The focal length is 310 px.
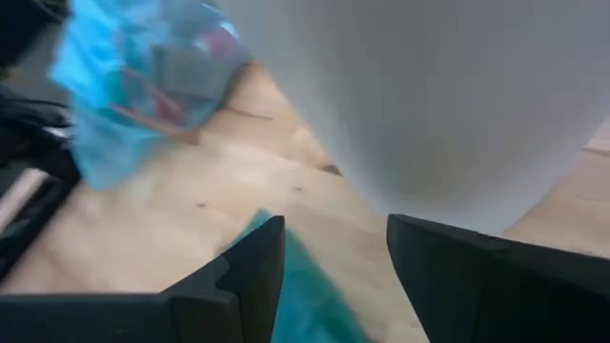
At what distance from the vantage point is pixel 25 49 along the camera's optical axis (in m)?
3.506

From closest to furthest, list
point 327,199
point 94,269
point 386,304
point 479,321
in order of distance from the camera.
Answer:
point 479,321 → point 386,304 → point 327,199 → point 94,269

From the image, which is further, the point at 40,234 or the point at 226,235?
the point at 40,234

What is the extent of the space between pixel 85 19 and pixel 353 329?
0.514m

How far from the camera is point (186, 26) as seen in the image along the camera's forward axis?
0.430m

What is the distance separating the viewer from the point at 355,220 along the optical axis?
29.4cm

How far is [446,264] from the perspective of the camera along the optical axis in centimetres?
7.1

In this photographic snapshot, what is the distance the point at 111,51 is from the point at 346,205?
35.7 centimetres

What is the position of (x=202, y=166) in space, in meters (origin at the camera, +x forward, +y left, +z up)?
(0.414, 0.139, 0.010)

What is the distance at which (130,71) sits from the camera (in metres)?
0.392

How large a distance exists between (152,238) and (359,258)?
26.8cm

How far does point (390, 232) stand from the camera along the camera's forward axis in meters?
0.107

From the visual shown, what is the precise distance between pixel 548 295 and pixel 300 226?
27.5cm

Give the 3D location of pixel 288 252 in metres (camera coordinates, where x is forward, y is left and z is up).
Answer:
(0.305, 0.018, -0.079)

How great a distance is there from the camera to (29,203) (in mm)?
501

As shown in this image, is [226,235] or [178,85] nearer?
[226,235]

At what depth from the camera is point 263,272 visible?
75 millimetres

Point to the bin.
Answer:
(429, 95)
